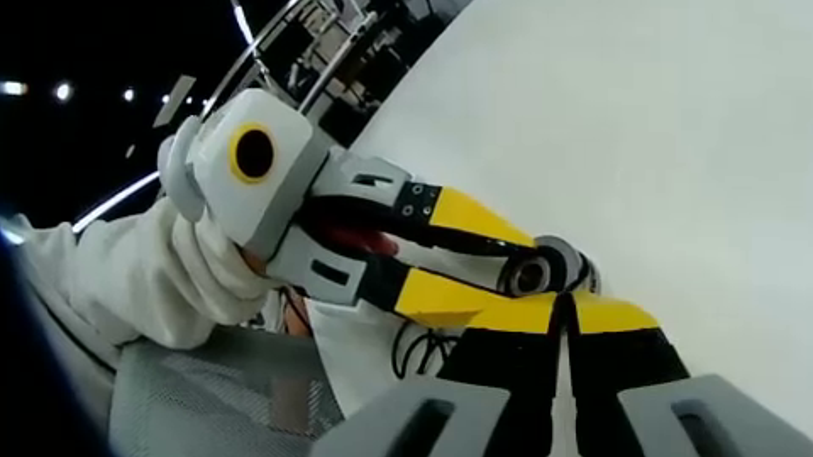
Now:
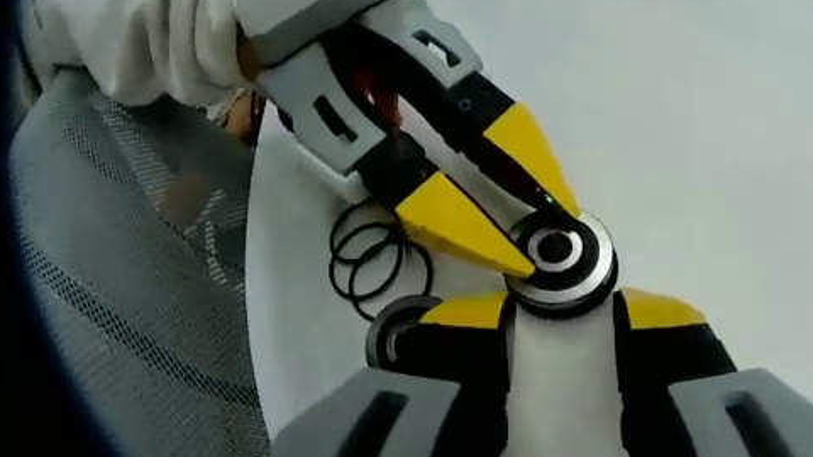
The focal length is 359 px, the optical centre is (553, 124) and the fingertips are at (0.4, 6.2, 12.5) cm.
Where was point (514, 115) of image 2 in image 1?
[445, 197]
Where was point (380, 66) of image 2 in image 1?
[344, 217]
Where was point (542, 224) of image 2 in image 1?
[515, 264]
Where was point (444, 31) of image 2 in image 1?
[373, 165]
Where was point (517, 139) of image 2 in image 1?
[456, 213]
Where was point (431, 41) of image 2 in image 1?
[368, 178]
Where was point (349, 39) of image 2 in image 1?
[313, 210]
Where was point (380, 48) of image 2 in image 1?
[336, 204]
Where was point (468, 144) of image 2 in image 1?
[431, 237]
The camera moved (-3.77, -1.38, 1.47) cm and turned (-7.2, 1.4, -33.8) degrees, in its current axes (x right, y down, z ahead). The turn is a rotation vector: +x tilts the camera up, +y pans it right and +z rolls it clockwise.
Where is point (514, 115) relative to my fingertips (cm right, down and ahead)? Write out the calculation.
Match in image 1: (445, 197)
Lens distortion: small
Corrected for the turn = (445, 197) rotated by (7.2, -1.4, 33.8) degrees = (427, 79)
Shift in x = 427 − 514 = -87 px
Pixels from centre = 427 − 553 = -126 px
Depth = (focal length × move right − pixels from centre × move ahead) / shift = (359 × (-3.77) − (-126) × 1.47) / (-87) = (-1353.43 − (-185.22)) / (-87) = -1168.21 / (-87) = 13.4 cm
Right of the camera = (x − centre x) × depth / focal length = (514 − 553) × 13.4 / 359 = -1.5 cm
Down from the camera = (y − centre y) × depth / focal length = (115 − 124) × 13.4 / 359 = -0.3 cm
Offset = (right, down, depth) − fingertips = (-1.5, -0.3, 13.4) − (0.4, 6.2, 12.5) = (-1.9, -6.5, 0.9) cm
If I closed now, would that point be between the fingertips? no
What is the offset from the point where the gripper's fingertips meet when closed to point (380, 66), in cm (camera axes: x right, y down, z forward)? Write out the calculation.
Match in image 1: (344, 217)
Lens distortion: too large to triangulate
Depth ≈ 14.6 cm
Right of the camera ≈ -7.8 cm
Down from the camera ≈ -2.6 cm
Offset = (right, down, depth) − fingertips = (-7.8, -2.6, 14.6) − (0.4, 6.2, 12.5) = (-8.2, -8.8, 2.1) cm
If I closed now, would that point be between the fingertips? no
